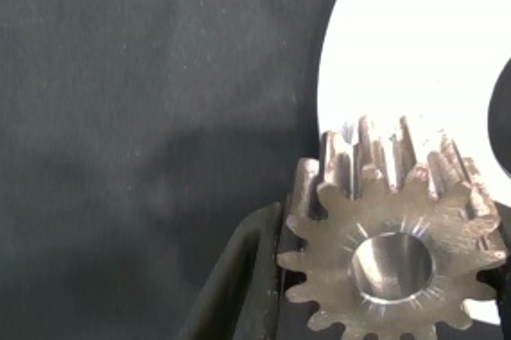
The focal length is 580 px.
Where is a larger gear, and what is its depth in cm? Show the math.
Location: (395, 221)
Endpoints: (289, 214), (505, 260)
Span in the image = √((505 − 289)² + (260 − 214)²) = 221 px
Real span ≈ 3.9 cm
Distance from the camera = focal length × real span / span in the image = 580 × 3.9 / 221 = 10.2 cm
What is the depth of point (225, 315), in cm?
9.3
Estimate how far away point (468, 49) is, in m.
0.145
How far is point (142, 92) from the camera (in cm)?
16.0
